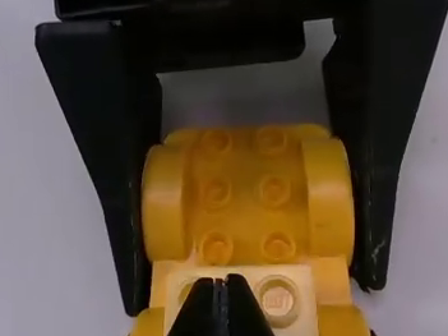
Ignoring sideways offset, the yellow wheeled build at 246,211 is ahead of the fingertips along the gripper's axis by 33 millimeters.
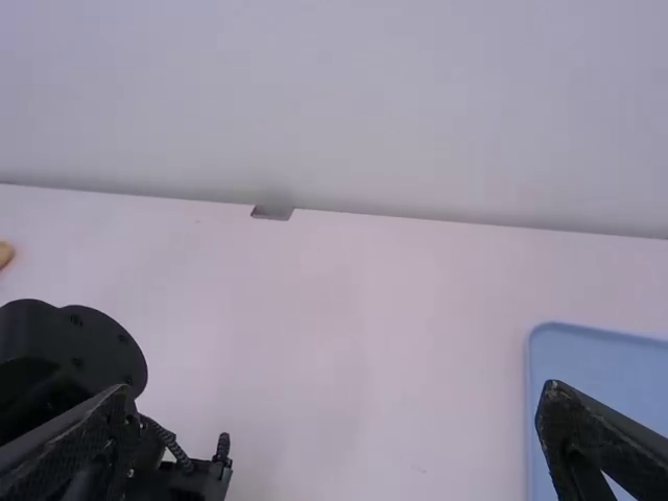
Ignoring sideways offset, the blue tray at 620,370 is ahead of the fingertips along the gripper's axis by 247 millimeters.
